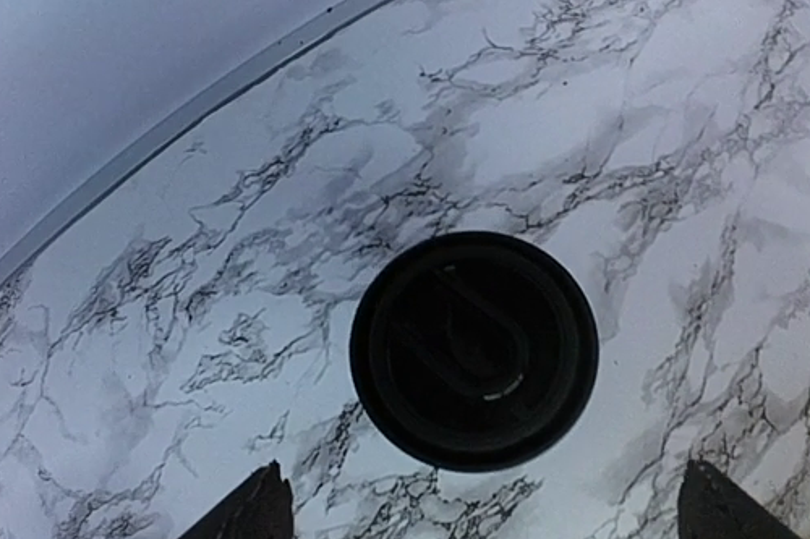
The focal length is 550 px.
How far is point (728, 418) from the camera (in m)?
0.28
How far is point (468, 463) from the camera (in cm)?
17.7
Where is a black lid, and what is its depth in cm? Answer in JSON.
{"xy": [473, 348], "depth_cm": 18.1}
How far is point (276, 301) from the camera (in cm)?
31.1
